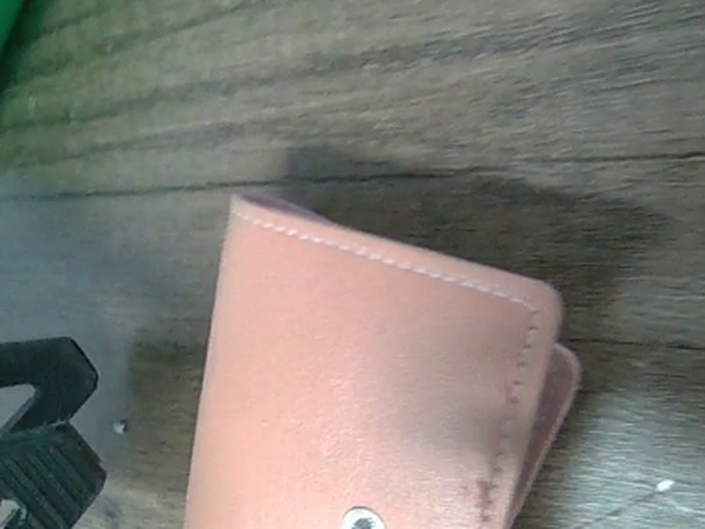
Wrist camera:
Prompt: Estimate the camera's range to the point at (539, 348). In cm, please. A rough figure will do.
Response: It's 11 cm away.

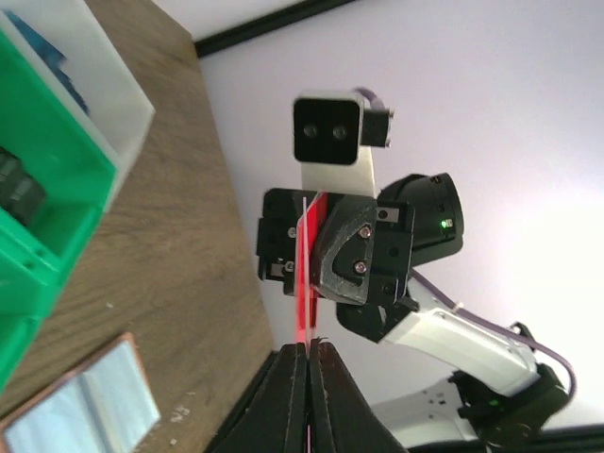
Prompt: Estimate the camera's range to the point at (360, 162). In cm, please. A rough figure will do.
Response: It's 24 cm away.

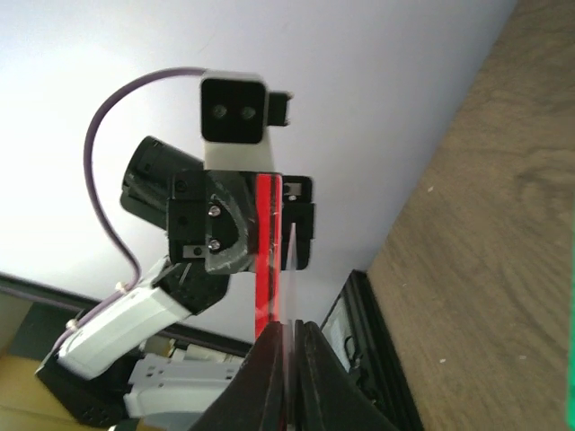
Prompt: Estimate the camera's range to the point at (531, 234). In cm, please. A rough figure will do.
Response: It's 34 cm away.

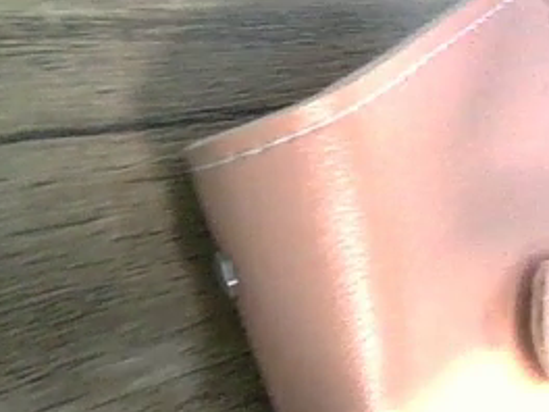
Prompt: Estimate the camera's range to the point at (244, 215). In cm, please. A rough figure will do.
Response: It's 9 cm away.

